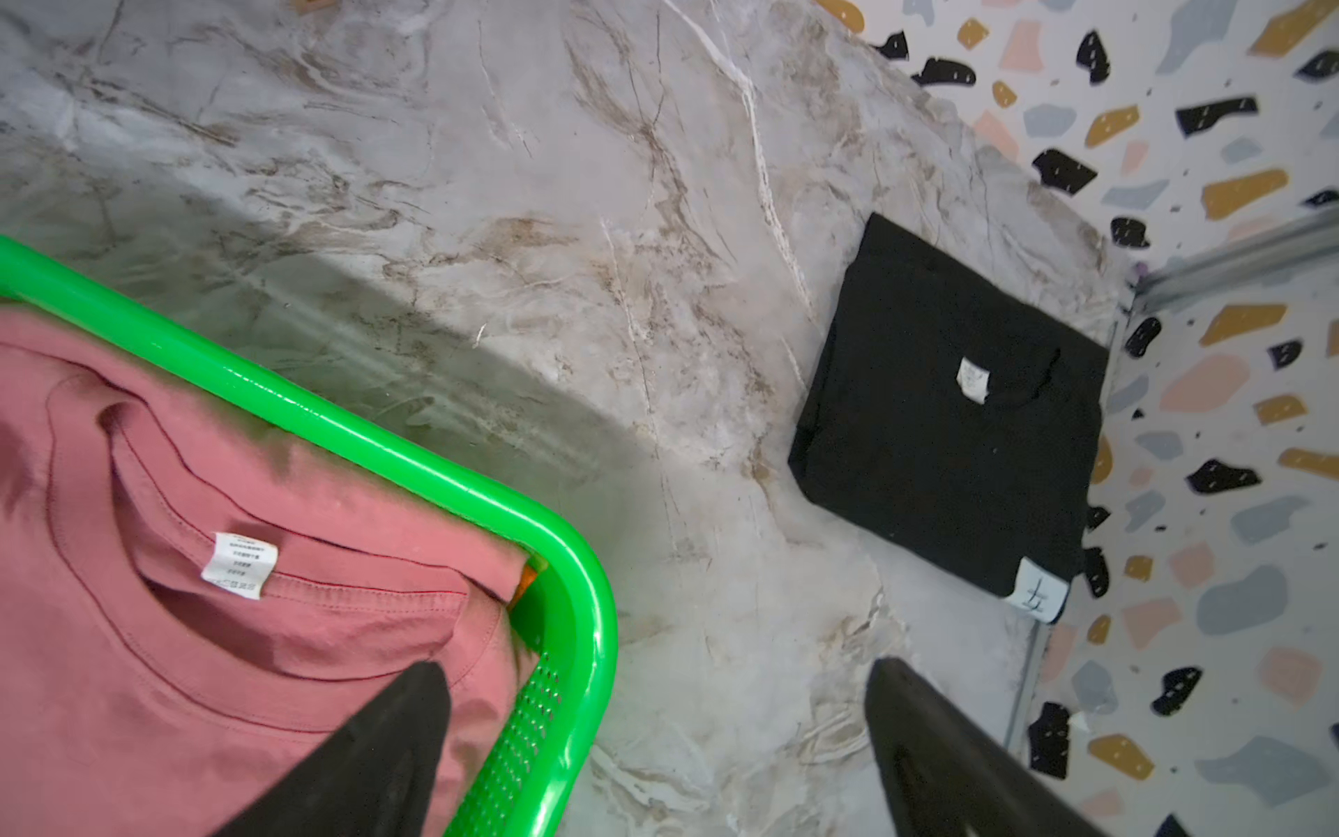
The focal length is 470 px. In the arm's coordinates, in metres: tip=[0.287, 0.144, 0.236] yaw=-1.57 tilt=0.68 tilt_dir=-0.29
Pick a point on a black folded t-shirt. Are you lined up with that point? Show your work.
Black folded t-shirt: pixel (950, 421)
Spot straight below the gripper: (599, 585)
Offset right in the picture ≈ 0.286 m
Offset up in the picture ≈ 0.100 m
Picture right, in the arm's axes = (cos(yaw), sin(yaw)) = (cos(-1.57), sin(-1.57)) = (0.001, -1.000)
Picture up, in the arm's axes = (-sin(yaw), cos(yaw)) = (1.000, 0.001)
Move = offset right · picture right + offset up · picture up = 0.286 · (0.001, -1.000) + 0.100 · (1.000, 0.001) = (0.100, -0.286) m
Goal = tip + move = (0.287, 0.144) + (0.100, -0.286) = (0.387, -0.142) m
Distance to move = √(0.100² + (-0.286)²) = 0.303 m
Lined up (within 0.02 m)? 0.303 ≥ 0.02, so no
